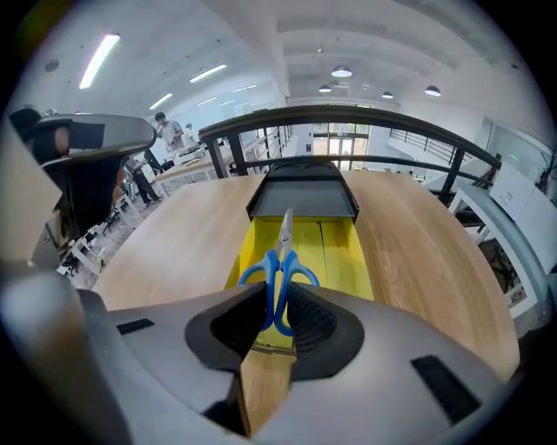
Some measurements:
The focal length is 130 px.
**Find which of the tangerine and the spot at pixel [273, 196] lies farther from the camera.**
not in frame

